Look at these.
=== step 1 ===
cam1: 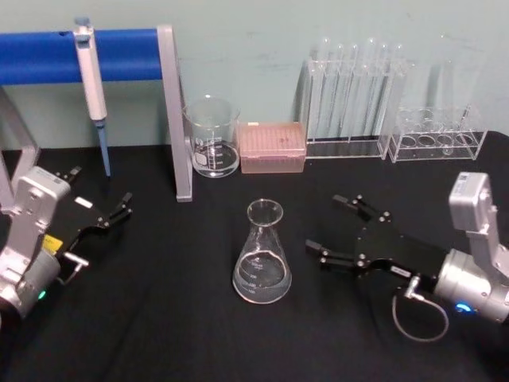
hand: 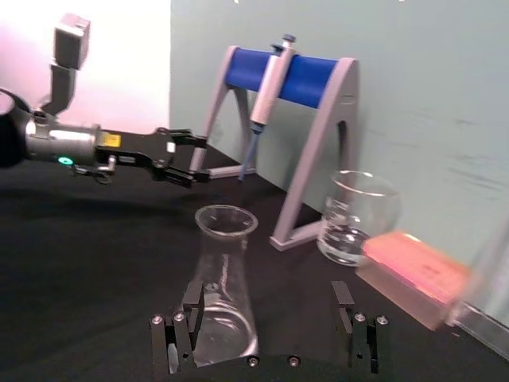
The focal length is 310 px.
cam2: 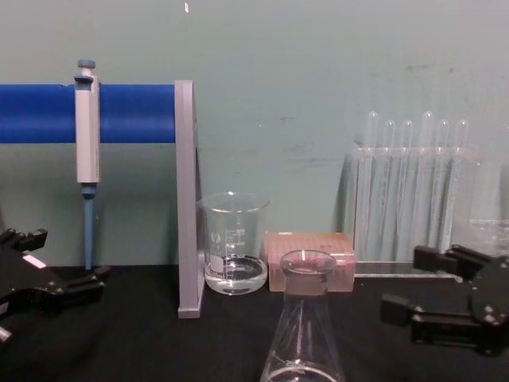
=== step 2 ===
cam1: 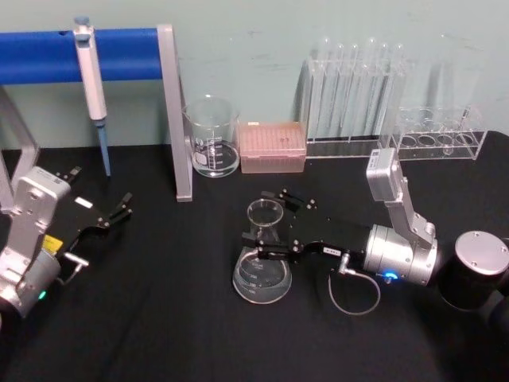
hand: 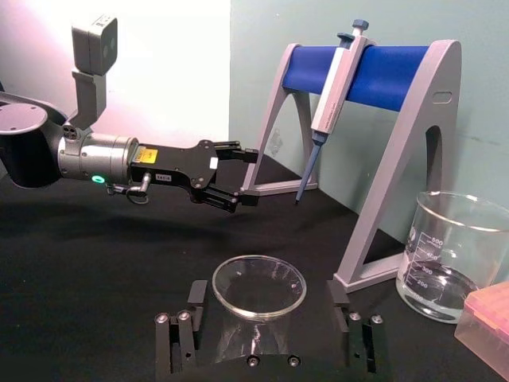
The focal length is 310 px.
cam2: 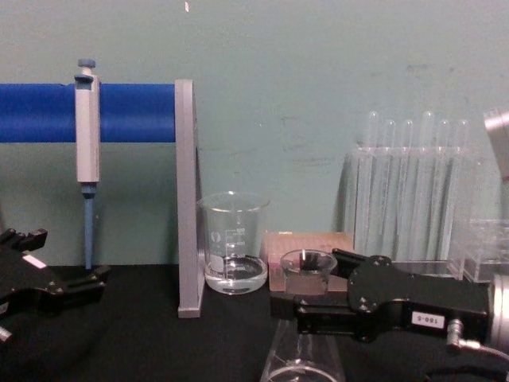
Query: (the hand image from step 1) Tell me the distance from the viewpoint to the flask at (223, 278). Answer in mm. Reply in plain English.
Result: About 228 mm.
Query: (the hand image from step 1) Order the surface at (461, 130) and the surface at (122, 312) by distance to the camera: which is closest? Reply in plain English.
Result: I'd say the surface at (122, 312).
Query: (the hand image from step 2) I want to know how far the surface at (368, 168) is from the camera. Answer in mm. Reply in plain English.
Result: 528 mm.
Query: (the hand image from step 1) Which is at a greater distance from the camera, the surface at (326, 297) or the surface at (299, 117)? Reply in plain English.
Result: The surface at (299, 117), by depth.
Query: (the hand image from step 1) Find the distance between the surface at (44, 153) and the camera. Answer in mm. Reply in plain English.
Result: That's 380 mm.
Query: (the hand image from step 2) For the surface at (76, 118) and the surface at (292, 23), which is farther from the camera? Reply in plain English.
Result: The surface at (292, 23) is farther.
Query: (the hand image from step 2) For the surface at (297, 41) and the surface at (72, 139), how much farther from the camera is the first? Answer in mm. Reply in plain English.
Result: It's 333 mm deeper.
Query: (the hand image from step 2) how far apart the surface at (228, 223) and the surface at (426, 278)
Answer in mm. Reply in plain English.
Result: It's about 282 mm.
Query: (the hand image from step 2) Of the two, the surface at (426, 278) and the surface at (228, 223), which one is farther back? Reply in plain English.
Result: That would be the surface at (228, 223).
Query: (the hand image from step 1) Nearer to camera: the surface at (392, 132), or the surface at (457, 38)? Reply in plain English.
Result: The surface at (457, 38) is closest.
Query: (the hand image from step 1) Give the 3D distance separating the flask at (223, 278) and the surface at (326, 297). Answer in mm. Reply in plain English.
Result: I get 200 mm.
